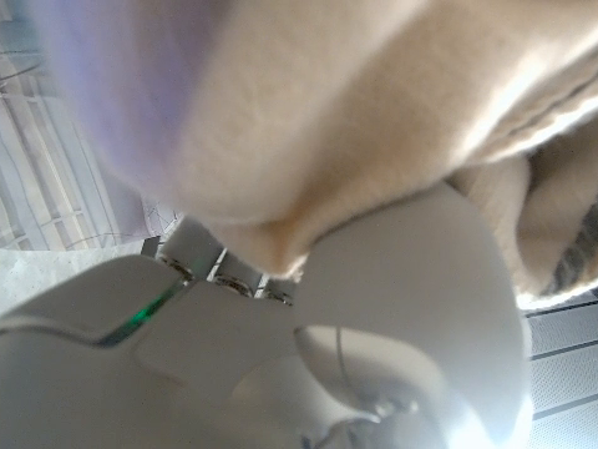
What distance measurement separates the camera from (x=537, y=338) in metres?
1.304

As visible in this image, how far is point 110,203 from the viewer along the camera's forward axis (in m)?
0.670

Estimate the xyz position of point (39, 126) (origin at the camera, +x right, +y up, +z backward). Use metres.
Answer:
(-0.487, 0.169, -0.556)

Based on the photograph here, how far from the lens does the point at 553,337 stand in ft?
4.348

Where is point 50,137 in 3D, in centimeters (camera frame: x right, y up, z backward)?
(-48.0, 15.4, -57.1)

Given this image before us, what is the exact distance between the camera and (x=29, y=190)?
0.588 metres

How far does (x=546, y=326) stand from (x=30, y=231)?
206.5 cm

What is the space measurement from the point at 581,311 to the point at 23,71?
7.927 feet

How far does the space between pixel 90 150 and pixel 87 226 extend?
179 mm

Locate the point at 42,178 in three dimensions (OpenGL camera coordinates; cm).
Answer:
(-51.9, 8.5, -59.8)

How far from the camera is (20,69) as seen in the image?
510 mm

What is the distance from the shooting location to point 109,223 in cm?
69.6

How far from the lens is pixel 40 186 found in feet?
1.971

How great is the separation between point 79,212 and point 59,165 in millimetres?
107

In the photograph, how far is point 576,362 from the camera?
4.091 feet

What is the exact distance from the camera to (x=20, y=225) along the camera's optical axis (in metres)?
0.590
